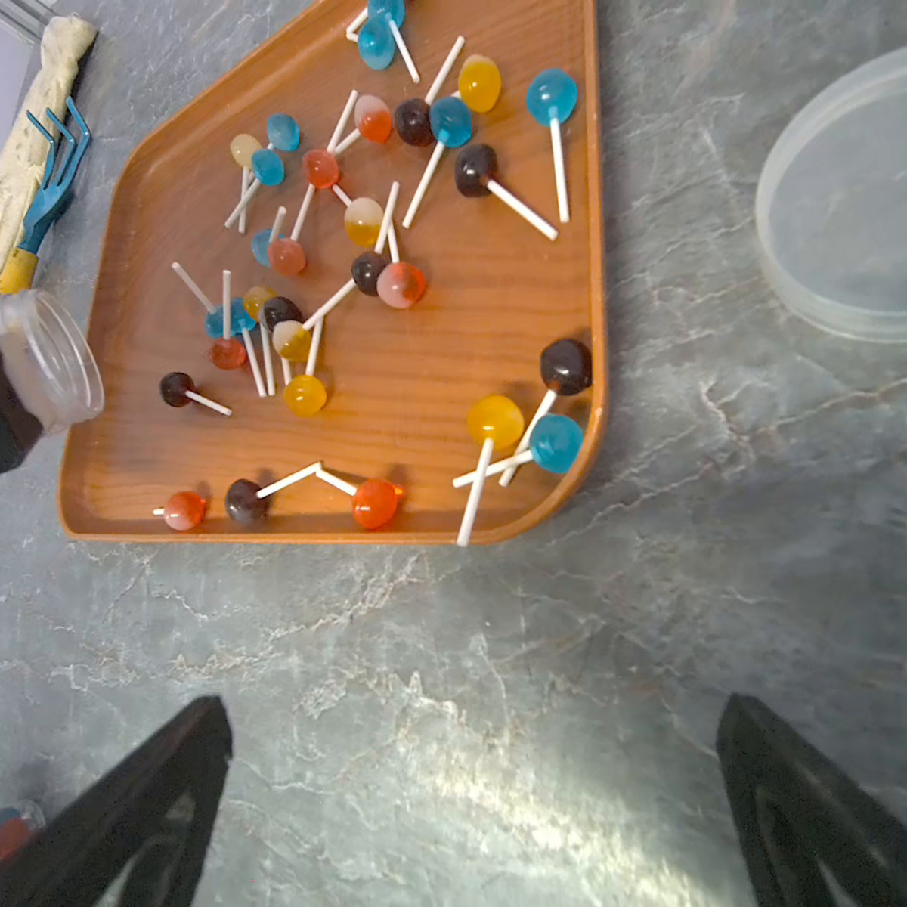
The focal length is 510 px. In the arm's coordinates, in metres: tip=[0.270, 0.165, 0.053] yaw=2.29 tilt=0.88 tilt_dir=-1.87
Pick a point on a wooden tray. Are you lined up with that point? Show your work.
Wooden tray: at (408, 366)
Going straight down, the gripper lands at: (559, 694)
Gap right in the image ≈ -0.049 m
Gap up in the image ≈ 0.092 m
Image right, in the arm's axes = (cos(yaw), sin(yaw)) = (cos(2.29), sin(2.29)) = (-0.659, 0.752)
Image up, in the arm's axes = (-sin(yaw), cos(yaw)) = (-0.752, -0.659)
Move = gap right * image right + gap up * image up = -0.049 * (-0.659, 0.752) + 0.092 * (-0.752, -0.659) = (-0.037, -0.097) m
Target = tip + move = (0.270, 0.165) + (-0.037, -0.097) = (0.233, 0.068) m
Distance to move = sqrt((-0.037)^2 + (-0.097)^2) = 0.104 m
Lined up (within 0.02 m)? 0.104 >= 0.02, so no
